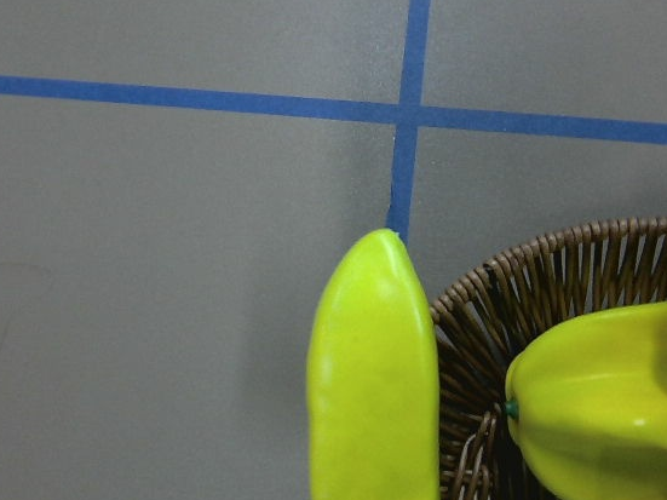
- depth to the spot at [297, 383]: 238 millimetres
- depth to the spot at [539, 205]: 247 millimetres
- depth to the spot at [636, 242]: 204 millimetres
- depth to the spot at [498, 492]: 210 millimetres
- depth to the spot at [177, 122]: 270 millimetres
